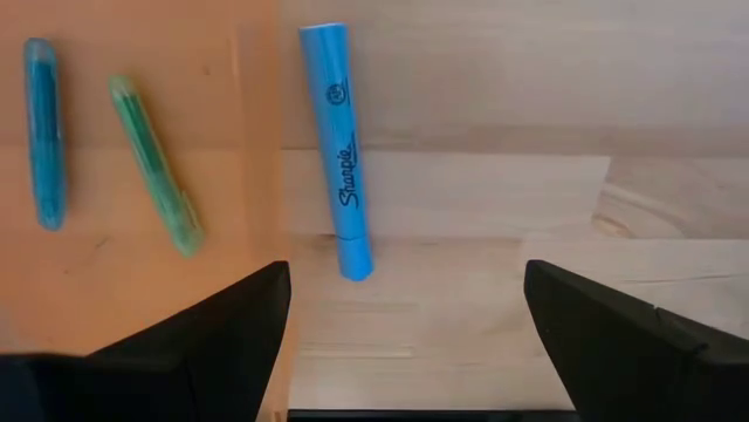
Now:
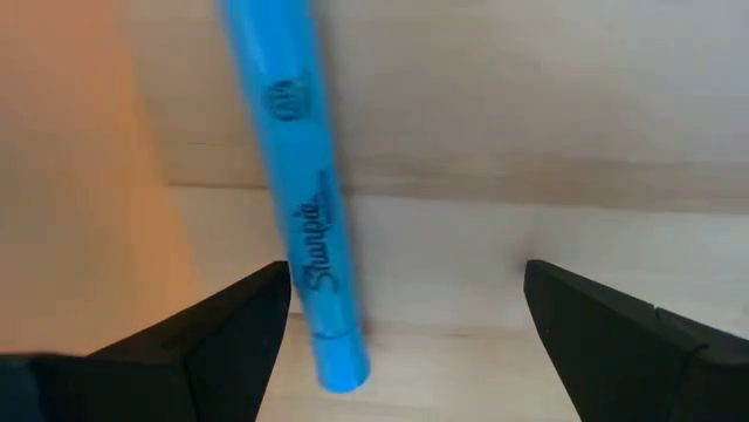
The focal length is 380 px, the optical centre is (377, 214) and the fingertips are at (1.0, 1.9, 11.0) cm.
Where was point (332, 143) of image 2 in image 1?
[357, 120]
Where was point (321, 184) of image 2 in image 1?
[352, 140]
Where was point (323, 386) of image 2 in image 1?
[343, 274]
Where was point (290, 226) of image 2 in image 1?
[334, 164]
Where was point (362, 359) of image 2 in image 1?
[369, 258]
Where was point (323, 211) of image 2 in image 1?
[352, 155]
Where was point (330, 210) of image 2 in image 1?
[356, 156]
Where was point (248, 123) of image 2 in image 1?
[310, 110]
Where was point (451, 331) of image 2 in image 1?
[431, 240]
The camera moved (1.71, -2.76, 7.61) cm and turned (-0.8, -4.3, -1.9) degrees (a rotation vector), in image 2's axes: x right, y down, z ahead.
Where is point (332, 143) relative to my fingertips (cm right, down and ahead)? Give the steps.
In image 1: (357, 120)
Lens distortion: small
With the camera's turn undone = (357, 120) rotated by (0.8, 4.3, 1.9) degrees = (389, 114)
Shift in x = 389 - 332 = 57 px
Pixels from centre = 389 - 377 = 12 px
Depth = (focal length * move right - pixels from centre * move ahead) / shift = (380 * 1.71 - 12 * 7.61) / 57 = (649.8 - 91.32) / 57 = 558.48 / 57 = 9.8 cm
Right of the camera = (x - centre x) * depth / focal length = (332 - 377) * 9.8 / 380 = -1.2 cm
Down from the camera = (y - centre y) * depth / focal length = (143 - 214) * 9.8 / 380 = -1.8 cm
Offset = (right, down, depth) - fingertips = (-1.2, -1.8, 9.8) - (1.0, 1.9, 11.0) = (-2.2, -3.7, -1.2) cm
Between the fingers? no
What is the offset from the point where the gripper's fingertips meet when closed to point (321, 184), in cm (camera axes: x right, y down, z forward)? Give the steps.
In image 1: (352, 140)
Lens distortion: small
With the camera's turn undone = (352, 140) rotated by (0.8, 4.3, 1.9) degrees = (383, 134)
Shift in x = 383 - 321 = 62 px
Pixels from centre = 383 - 377 = 6 px
Depth = (focal length * move right - pixels from centre * move ahead) / shift = (380 * 1.71 - 6 * 7.61) / 62 = (649.8 - 45.66) / 62 = 604.14 / 62 = 9.7 cm
Right of the camera = (x - centre x) * depth / focal length = (321 - 377) * 9.7 / 380 = -1.4 cm
Down from the camera = (y - centre y) * depth / focal length = (184 - 214) * 9.7 / 380 = -0.8 cm
Offset = (right, down, depth) - fingertips = (-1.4, -0.8, 9.7) - (1.0, 1.9, 11.0) = (-2.4, -2.7, -1.3) cm
Between the fingers? no
